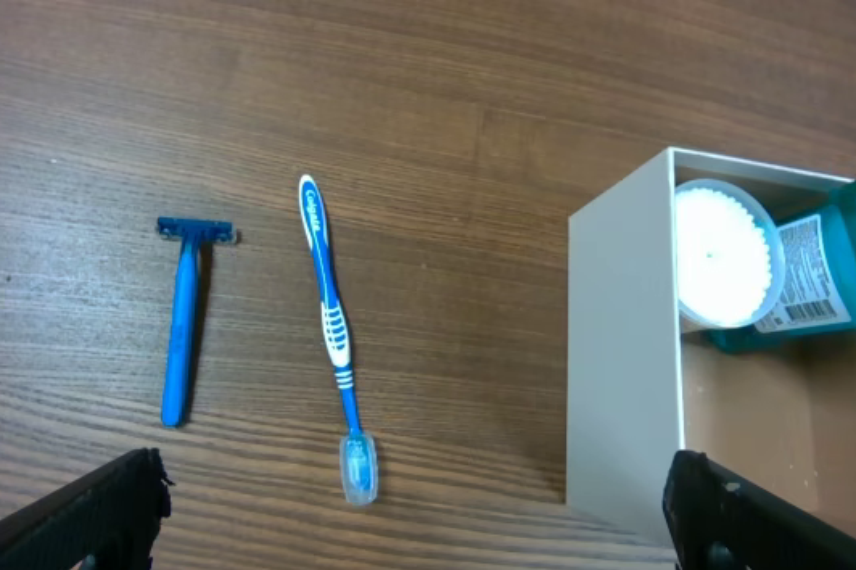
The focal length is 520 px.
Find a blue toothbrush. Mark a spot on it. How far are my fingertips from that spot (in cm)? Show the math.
Where the fingertips would meet: pixel (411, 477), depth ≈ 9.5 cm
Blue toothbrush: pixel (358, 451), depth ≈ 27.5 cm
Forward = object depth − fingertip depth = 27.5 − 9.5 = 18.0 cm
Right of the fingertips ≈ -3.0 cm
Down from the fingertips ≈ 5.0 cm
Straight-line distance = √(forward² + right² + down²) = √(18.0² + (-3.0)² + 5.0²) = 18.9 cm
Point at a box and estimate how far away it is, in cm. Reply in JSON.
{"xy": [808, 413], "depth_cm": 35.6}
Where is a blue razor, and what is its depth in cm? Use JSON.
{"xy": [200, 232], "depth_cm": 28.8}
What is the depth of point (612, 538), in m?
0.311
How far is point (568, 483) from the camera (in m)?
0.309
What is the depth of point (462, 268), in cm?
32.8
